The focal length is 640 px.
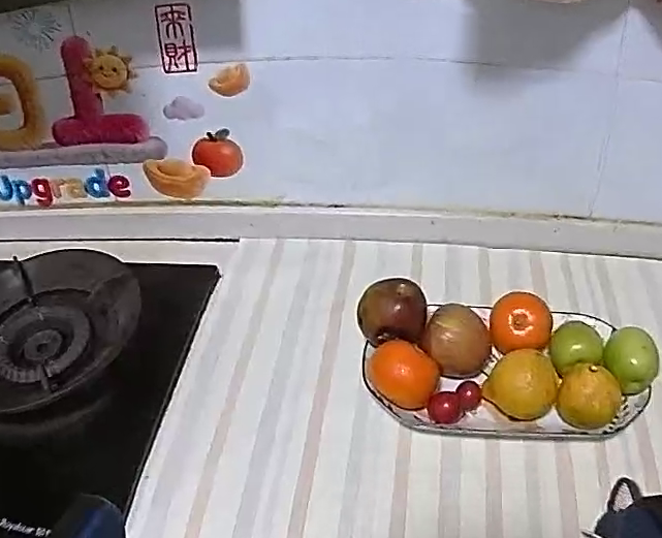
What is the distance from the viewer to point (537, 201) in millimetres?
731

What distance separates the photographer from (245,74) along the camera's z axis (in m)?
0.678

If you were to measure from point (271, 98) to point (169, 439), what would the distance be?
0.380 m

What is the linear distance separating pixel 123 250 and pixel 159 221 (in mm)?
62

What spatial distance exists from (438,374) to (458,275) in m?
0.198

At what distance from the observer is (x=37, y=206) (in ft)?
2.718

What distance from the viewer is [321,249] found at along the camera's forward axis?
0.781 meters

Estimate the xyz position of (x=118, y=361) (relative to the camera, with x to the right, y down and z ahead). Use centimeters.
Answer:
(-22.6, 9.5, 64.1)

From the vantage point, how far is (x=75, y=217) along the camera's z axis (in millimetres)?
819

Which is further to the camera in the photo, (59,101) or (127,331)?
(59,101)

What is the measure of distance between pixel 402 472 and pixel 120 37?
21.63 inches

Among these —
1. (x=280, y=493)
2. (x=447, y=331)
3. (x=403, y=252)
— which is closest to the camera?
(x=280, y=493)

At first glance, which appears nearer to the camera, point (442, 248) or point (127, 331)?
point (127, 331)

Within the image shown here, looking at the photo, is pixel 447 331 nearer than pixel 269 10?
Yes

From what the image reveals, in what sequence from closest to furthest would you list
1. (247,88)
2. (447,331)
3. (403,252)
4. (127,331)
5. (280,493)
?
1. (280,493)
2. (447,331)
3. (127,331)
4. (247,88)
5. (403,252)

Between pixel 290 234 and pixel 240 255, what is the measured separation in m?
0.068

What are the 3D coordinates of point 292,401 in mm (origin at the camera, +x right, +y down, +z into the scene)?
(-37, 126, 595)

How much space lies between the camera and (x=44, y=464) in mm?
538

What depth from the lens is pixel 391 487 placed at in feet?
1.681

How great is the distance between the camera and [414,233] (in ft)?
2.529

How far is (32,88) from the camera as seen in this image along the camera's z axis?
710 millimetres

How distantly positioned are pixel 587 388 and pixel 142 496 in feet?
1.321

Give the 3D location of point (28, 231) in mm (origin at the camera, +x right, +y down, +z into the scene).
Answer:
(-433, -59, 834)
